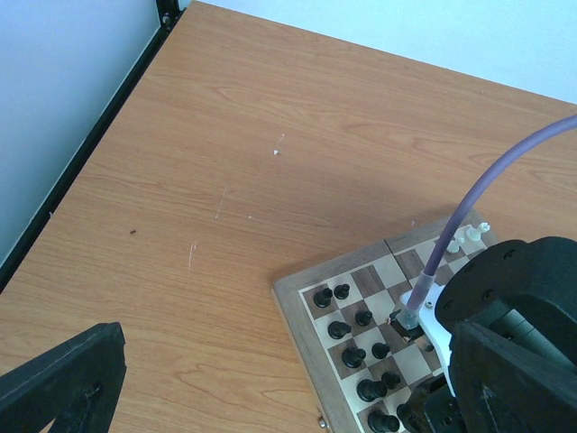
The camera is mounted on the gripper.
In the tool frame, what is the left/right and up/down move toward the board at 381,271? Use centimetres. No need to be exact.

To center the board at 381,271 on the tool axis, the gripper moves 11 centimetres to the right and 15 centimetres down.

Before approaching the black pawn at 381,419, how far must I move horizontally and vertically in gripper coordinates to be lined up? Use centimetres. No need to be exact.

In the gripper's frame, pointing the fingers straight at the black pawn at 381,419 calls for a shift of 8 centimetres to the right and 22 centimetres down.

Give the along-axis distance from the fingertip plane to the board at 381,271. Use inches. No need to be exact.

10 inches in the pointing direction.

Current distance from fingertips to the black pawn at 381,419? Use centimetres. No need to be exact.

27 centimetres away.

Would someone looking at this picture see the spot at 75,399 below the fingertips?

Yes.

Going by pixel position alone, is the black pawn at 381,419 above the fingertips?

No.

